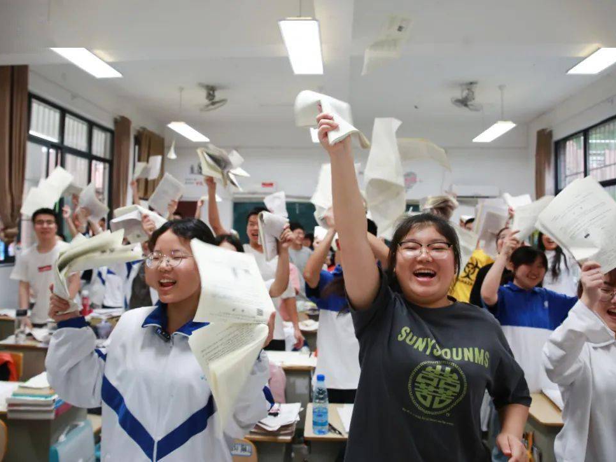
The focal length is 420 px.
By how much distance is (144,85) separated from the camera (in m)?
6.82

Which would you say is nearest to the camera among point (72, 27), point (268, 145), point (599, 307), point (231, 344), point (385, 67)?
point (231, 344)

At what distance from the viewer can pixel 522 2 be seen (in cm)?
403

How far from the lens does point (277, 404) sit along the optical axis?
2424 millimetres

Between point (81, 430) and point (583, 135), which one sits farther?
point (583, 135)

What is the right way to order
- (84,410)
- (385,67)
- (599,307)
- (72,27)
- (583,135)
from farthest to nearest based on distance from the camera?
1. (583,135)
2. (385,67)
3. (72,27)
4. (84,410)
5. (599,307)

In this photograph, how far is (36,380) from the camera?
7.51ft

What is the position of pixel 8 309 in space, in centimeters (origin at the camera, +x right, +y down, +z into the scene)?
(-345, 91, 498)

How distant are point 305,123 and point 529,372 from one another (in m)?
1.98

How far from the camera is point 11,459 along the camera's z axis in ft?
7.21

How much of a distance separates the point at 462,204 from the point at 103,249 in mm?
8267

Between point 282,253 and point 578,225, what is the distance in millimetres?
1195

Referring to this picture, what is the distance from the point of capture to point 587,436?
55.7 inches

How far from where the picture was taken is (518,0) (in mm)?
4016

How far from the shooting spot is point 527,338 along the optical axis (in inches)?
88.5

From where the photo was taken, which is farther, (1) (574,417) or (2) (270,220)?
(2) (270,220)

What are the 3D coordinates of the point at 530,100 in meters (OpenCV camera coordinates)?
(3.84, -2.26, 7.20)

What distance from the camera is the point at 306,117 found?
116 cm

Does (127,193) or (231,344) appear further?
(127,193)

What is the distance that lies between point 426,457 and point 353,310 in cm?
38

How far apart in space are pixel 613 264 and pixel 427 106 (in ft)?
22.6

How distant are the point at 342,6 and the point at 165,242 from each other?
10.7 feet

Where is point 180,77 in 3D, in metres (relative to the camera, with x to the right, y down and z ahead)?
(-1.92, -2.31, 6.43)
